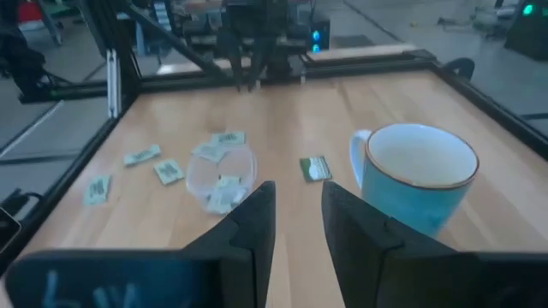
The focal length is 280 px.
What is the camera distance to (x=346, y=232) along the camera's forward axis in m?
0.08

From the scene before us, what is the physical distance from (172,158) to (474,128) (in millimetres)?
516

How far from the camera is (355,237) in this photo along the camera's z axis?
7.4cm

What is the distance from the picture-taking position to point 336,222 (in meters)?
0.09

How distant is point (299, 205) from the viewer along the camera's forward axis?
0.36 metres

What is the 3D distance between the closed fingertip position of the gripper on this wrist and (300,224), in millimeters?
242

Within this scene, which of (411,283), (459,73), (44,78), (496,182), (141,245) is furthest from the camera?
(44,78)

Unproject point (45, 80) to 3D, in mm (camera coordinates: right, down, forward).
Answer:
(-556, -179, 667)

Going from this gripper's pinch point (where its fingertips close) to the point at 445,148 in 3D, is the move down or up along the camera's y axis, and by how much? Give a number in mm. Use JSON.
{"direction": "up", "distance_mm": 24}

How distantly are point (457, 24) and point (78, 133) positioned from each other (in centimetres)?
467.4

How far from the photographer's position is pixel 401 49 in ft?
2.45

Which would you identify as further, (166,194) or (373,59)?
(373,59)

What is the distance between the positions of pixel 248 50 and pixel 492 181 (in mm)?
389

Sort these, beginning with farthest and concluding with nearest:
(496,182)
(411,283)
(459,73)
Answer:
(459,73), (496,182), (411,283)

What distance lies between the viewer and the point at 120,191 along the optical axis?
16.09 inches

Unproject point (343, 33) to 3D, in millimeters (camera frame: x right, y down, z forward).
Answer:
(922, -1581, 3616)

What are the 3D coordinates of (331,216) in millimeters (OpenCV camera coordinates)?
(19, 21, 92)

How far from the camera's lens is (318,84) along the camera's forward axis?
64.9cm

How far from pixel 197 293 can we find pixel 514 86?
3.10 metres

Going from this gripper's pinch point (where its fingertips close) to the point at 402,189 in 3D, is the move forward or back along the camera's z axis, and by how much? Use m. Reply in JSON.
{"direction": "forward", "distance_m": 0.120}

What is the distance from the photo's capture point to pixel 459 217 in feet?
1.08

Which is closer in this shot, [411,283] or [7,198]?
[411,283]

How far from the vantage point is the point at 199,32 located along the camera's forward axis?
406 mm

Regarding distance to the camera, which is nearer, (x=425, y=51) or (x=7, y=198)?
(x=7, y=198)

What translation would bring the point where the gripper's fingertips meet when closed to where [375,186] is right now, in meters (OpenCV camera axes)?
(0.084, 0.011, 0.148)

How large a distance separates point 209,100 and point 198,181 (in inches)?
10.68

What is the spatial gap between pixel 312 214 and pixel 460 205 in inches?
7.28
